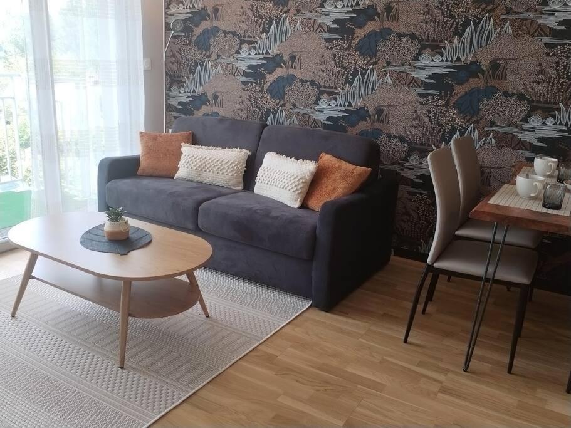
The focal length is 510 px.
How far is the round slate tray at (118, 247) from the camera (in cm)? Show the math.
Edge pixels: (80, 236), (151, 241)
Physical size ≈ 35.6 cm
Apparent size = √((151 − 80)² + (241 − 236)²) = 71 px
Depth = focal length × physical size / apparent size = 510 × 35.6 / 71 = 255.7 cm
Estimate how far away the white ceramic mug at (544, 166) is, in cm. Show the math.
Edge pixels: (533, 165), (557, 165)
Physical size ≈ 13.1 cm
Apparent size = 557 − 533 = 24 px
Depth = focal length × physical size / apparent size = 510 × 13.1 / 24 = 278.4 cm
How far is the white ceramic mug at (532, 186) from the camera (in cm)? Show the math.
Edge pixels: (515, 182), (545, 182)
Physical size ≈ 13.2 cm
Apparent size = 545 − 515 = 30 px
Depth = focal length × physical size / apparent size = 510 × 13.2 / 30 = 224.4 cm
